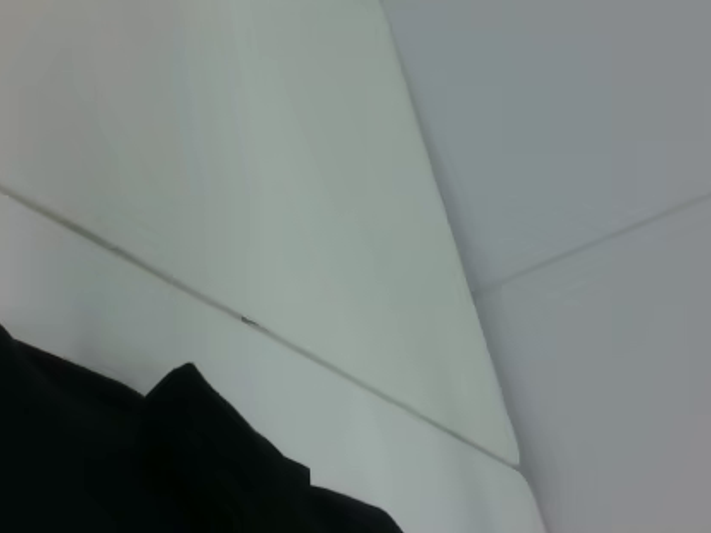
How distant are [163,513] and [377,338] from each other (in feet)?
1.16

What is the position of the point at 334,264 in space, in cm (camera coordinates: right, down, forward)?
(-1.4, -0.1, 72.0)

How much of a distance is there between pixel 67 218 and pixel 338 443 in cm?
23.4

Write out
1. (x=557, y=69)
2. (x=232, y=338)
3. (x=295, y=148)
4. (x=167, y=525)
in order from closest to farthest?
(x=167, y=525) < (x=232, y=338) < (x=295, y=148) < (x=557, y=69)

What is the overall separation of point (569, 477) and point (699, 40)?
0.41 meters

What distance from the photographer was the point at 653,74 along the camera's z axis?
998mm

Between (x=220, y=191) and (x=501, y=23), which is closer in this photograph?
(x=220, y=191)

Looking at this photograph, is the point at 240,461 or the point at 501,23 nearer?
the point at 240,461

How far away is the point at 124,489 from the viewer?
385 mm

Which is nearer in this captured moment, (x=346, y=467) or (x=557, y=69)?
(x=346, y=467)

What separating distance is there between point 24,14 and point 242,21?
0.28 m

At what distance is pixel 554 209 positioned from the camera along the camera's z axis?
1017 millimetres

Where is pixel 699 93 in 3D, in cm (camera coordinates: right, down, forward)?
(30.5, -15.4, 97.0)

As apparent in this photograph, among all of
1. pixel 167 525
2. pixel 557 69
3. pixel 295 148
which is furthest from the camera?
pixel 557 69

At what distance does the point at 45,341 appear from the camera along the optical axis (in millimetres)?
393

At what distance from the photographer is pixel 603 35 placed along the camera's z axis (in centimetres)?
103.5

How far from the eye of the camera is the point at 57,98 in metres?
0.47

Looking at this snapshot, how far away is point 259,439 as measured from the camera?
0.47 meters

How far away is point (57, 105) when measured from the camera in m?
0.47

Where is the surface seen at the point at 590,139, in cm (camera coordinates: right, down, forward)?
(22.1, -12.0, 101.6)

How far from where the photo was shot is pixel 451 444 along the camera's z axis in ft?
2.60

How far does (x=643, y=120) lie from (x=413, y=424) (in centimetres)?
41.8

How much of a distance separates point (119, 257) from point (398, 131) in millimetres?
595
